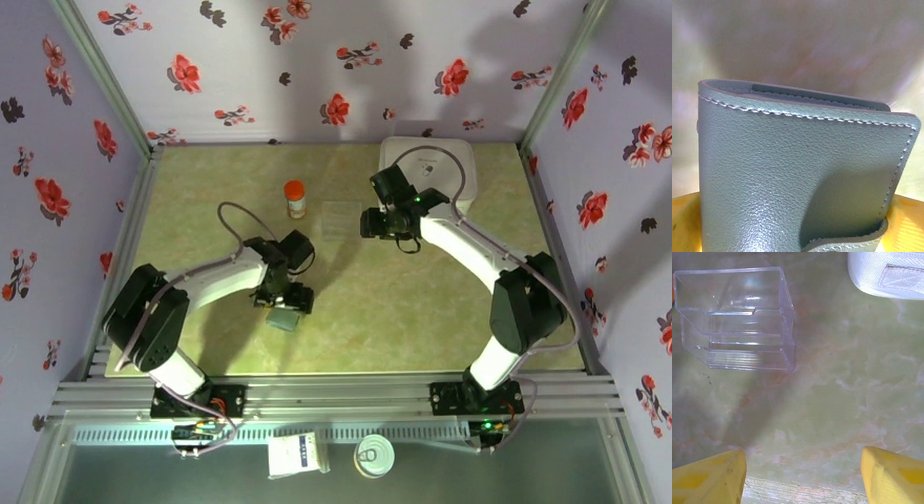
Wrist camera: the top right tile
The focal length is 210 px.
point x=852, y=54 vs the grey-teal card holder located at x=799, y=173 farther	Point x=852, y=54.
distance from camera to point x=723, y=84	67 mm.
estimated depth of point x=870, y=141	61 mm.
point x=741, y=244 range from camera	67 mm.
